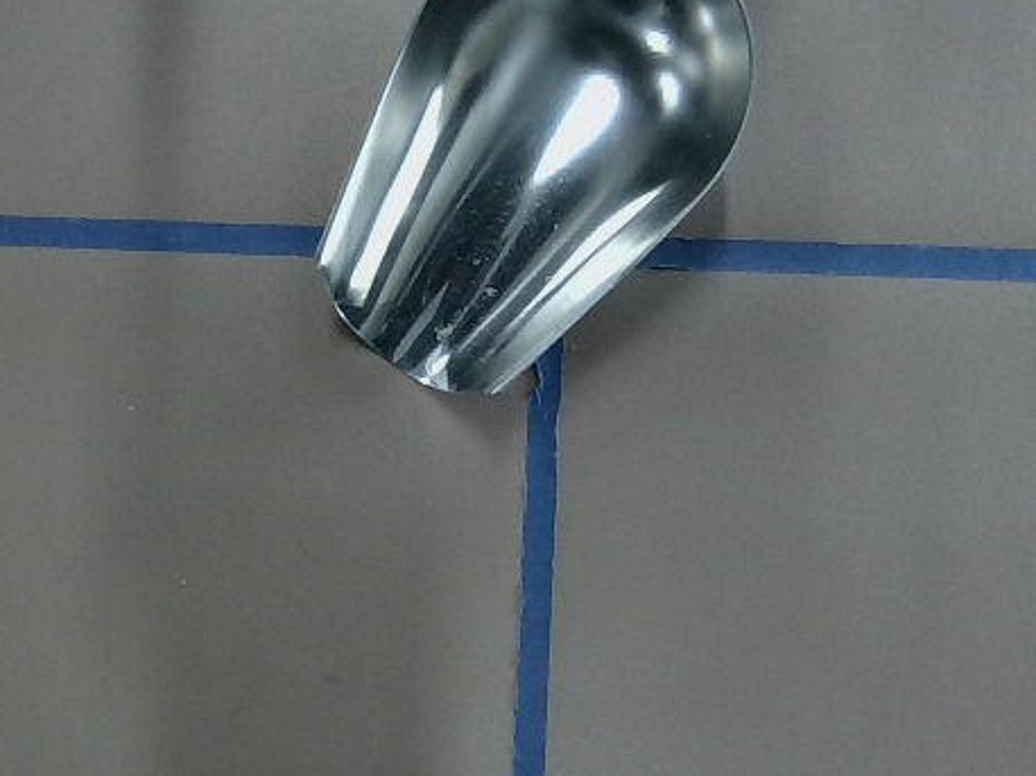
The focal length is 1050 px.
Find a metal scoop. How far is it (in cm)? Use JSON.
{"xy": [541, 130], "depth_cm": 31.1}
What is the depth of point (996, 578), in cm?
31.7
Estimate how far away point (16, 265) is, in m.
0.346
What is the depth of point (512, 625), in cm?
32.8
